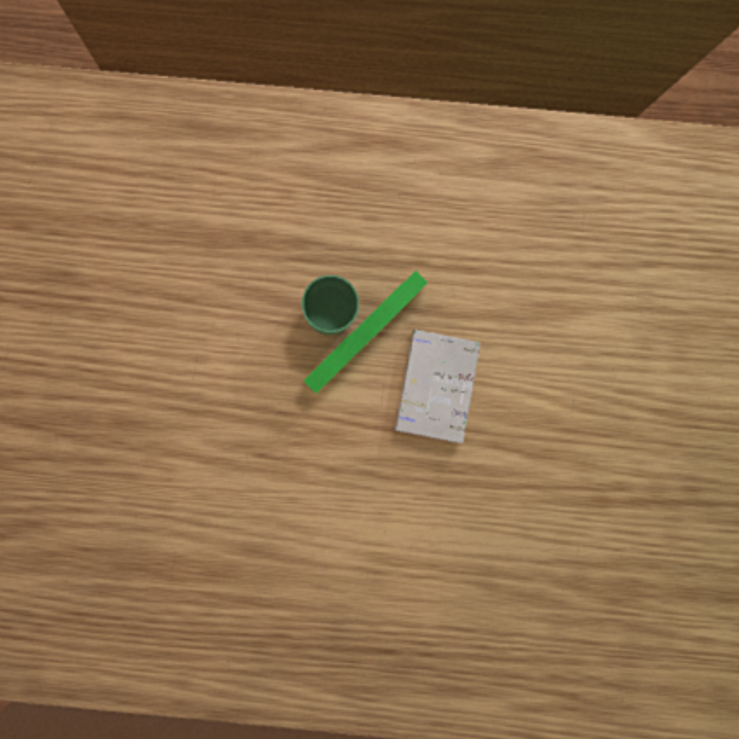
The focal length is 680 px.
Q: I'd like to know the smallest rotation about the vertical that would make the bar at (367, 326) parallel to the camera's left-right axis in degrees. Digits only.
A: 45
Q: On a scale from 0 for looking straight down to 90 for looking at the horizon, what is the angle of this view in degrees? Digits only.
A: 6
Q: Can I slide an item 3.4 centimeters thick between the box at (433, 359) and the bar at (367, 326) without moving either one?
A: No.
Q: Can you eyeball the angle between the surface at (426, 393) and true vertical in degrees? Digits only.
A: 90
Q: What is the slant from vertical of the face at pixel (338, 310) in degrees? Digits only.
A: 90
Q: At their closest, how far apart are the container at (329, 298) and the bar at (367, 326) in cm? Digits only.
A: 0.5
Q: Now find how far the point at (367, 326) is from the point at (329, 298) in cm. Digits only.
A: 4.3
